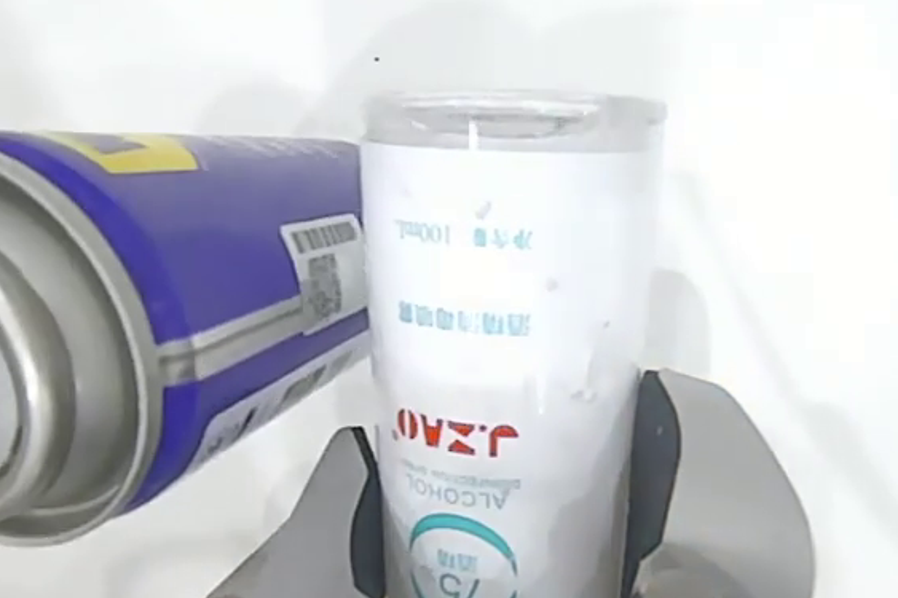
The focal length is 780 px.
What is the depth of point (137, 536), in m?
0.20
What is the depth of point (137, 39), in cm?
15.6
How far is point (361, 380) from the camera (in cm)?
17.6
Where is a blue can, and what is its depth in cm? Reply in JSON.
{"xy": [63, 326], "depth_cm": 7.3}
